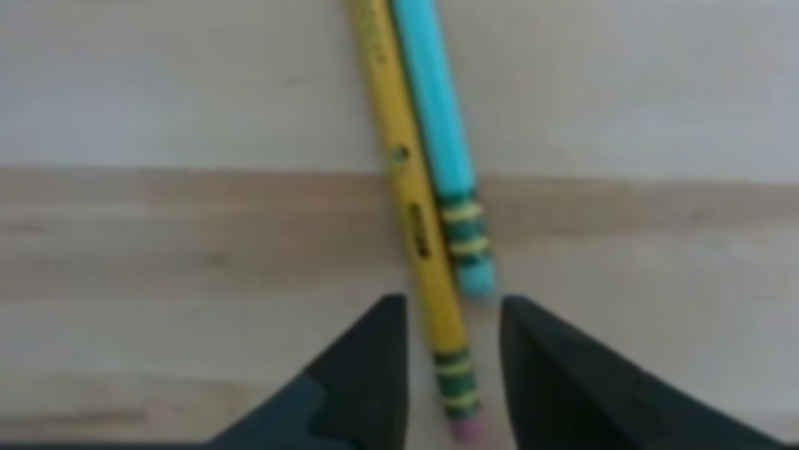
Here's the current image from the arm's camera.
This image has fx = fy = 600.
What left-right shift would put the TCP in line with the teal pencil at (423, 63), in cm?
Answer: 0.6 left
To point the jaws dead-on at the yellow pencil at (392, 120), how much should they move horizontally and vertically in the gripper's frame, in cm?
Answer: 1.2 left and 3.4 up
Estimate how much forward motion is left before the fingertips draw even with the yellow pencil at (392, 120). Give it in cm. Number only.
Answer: 1.5
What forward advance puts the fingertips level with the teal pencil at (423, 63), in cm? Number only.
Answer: 1.5
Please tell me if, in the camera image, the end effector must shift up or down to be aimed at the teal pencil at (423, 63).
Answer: up
